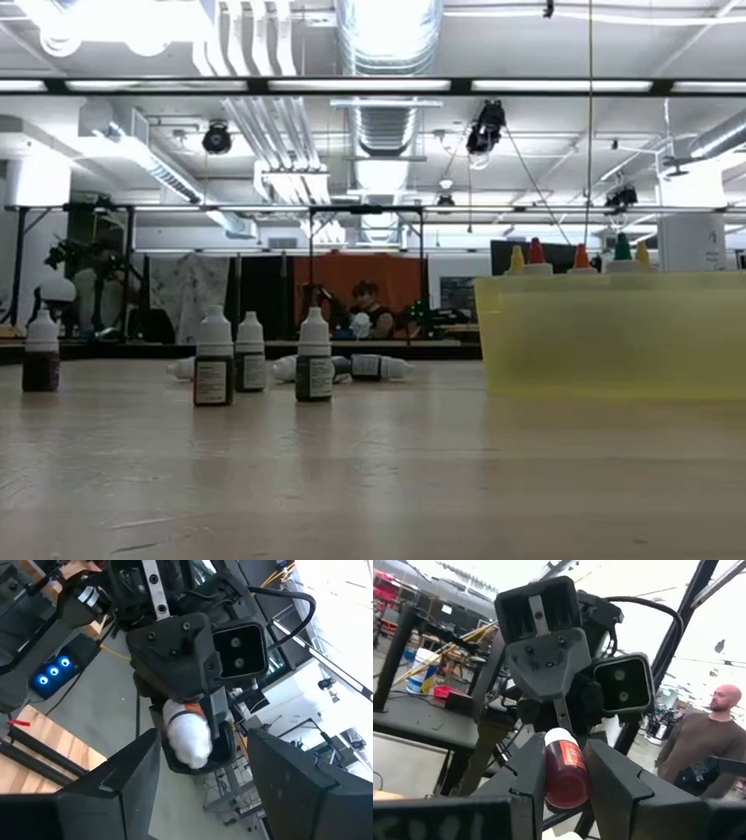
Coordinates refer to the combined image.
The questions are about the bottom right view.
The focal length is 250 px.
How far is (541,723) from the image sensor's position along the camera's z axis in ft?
0.698

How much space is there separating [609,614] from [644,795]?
23.7cm

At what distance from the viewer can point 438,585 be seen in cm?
469.6

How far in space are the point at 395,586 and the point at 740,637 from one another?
5949mm

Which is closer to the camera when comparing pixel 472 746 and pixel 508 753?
pixel 472 746

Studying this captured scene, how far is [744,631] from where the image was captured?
3.755 meters

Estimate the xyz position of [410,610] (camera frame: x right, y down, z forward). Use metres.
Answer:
(-0.504, -0.304, 0.832)

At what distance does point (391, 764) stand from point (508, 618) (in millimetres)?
2508

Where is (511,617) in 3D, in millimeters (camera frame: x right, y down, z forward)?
(-37, -63, 191)

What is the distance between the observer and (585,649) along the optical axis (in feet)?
0.604

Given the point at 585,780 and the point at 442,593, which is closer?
the point at 585,780

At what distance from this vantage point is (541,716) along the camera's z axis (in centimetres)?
21.0

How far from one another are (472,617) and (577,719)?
204.83 inches

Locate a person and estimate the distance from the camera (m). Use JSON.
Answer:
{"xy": [704, 744], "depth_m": 1.806}

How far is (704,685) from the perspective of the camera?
4.395 meters

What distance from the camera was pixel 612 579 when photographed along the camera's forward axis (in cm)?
373.2

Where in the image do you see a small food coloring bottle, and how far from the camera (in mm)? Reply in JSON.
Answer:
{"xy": [563, 772], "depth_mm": 94}

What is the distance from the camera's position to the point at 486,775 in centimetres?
99.3

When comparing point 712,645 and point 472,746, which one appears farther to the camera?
point 712,645
